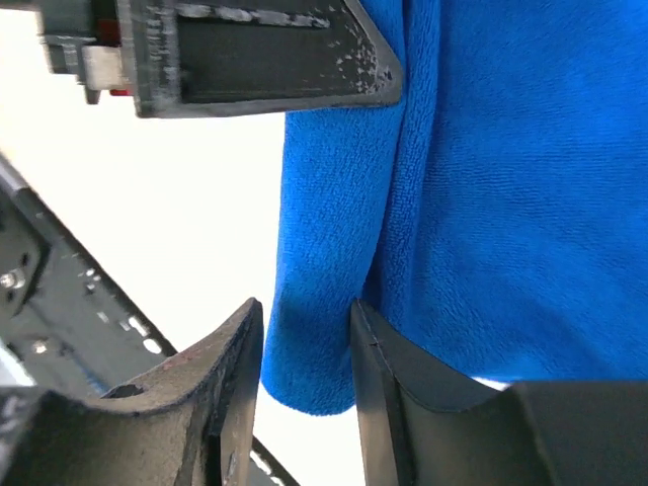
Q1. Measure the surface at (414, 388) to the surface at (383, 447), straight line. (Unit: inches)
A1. distance from the surface at (414, 388) to the surface at (383, 447) is roughly 0.7 inches

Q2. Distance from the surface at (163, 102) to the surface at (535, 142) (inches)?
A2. The actual distance between the surface at (535, 142) and the surface at (163, 102) is close to 4.6 inches.

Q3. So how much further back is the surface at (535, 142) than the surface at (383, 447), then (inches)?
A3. The additional distance from the camera to the surface at (535, 142), beyond the surface at (383, 447), is 2.6 inches.

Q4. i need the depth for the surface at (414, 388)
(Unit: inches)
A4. Relative to the camera, the surface at (414, 388) sits at a depth of 2.9 inches.

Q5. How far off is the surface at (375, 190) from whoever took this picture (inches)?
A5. The photo places the surface at (375, 190) at a depth of 5.7 inches.

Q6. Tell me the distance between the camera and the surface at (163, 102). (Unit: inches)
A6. The distance from the camera to the surface at (163, 102) is 4.0 inches.

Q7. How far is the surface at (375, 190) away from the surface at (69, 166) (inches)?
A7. The surface at (375, 190) and the surface at (69, 166) are 8.6 inches apart.

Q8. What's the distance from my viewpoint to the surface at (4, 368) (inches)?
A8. The surface at (4, 368) appears at a camera distance of 13.1 inches.

